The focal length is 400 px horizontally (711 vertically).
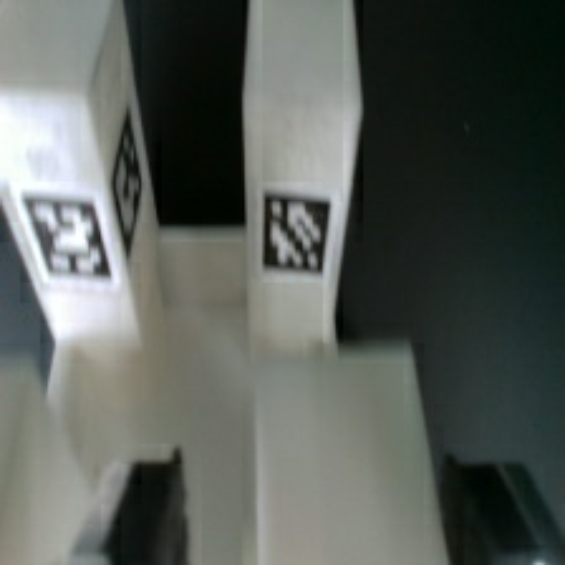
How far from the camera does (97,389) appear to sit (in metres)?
0.130

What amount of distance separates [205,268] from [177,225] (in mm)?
21

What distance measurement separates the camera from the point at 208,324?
166 millimetres

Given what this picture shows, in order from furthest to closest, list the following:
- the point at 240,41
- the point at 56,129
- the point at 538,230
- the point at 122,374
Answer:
the point at 538,230 → the point at 240,41 → the point at 122,374 → the point at 56,129

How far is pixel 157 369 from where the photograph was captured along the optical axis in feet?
0.467

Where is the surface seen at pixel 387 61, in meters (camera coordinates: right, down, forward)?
(0.043, -0.052, 0.170)

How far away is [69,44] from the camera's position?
92 millimetres

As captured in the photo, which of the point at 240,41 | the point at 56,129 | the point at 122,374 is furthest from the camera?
the point at 240,41

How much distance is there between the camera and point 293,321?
133 mm

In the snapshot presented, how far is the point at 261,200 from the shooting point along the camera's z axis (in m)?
0.111

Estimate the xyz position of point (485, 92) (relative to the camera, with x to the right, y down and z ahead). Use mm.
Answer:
(88, -46, 176)

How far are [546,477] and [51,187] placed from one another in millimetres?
243

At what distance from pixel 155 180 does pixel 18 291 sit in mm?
66

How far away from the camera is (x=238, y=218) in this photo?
177 mm

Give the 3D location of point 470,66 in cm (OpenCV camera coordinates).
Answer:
(8.0, -5.2, 17.4)

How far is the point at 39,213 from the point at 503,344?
0.199 m

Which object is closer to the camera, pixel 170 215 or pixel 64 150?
pixel 64 150

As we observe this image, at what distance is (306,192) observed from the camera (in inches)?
4.34

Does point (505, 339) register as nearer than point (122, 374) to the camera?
No

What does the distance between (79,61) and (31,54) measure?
0.035ft

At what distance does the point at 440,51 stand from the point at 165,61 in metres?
0.116

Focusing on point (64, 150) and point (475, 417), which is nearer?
point (64, 150)

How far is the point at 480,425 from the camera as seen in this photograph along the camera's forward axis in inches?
8.12
